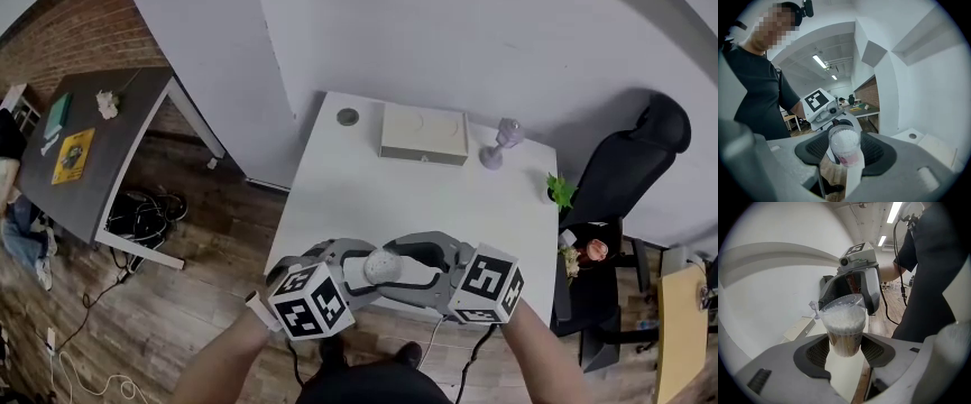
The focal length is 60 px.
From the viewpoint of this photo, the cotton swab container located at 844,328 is 7 centimeters away.
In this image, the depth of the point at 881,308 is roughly 184 centimeters.
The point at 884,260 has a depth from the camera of 321 centimeters.
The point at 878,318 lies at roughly 145 centimeters from the camera.
